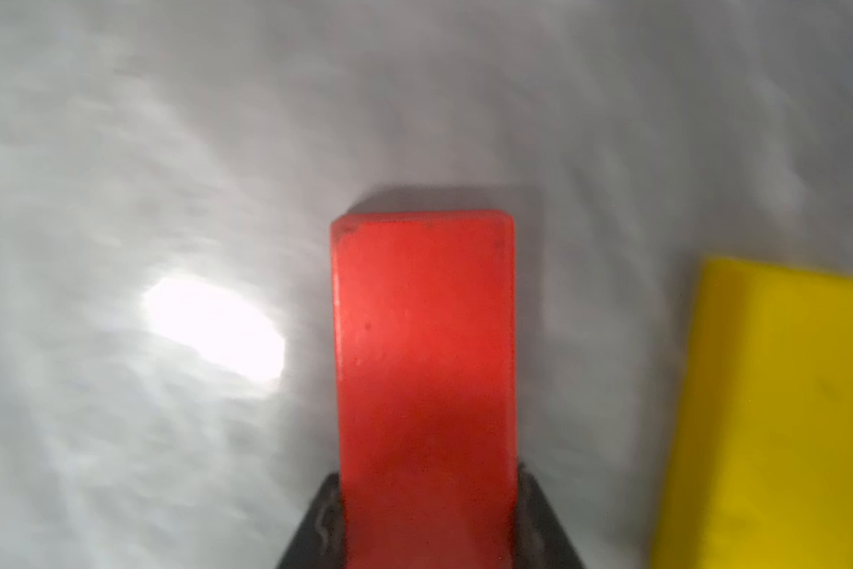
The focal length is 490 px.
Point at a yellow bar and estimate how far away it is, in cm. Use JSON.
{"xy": [801, 340], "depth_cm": 8.2}
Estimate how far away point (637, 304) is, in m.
0.09
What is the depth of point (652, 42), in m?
0.09
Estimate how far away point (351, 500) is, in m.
0.08
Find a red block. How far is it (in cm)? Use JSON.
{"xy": [416, 441], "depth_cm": 7.8}
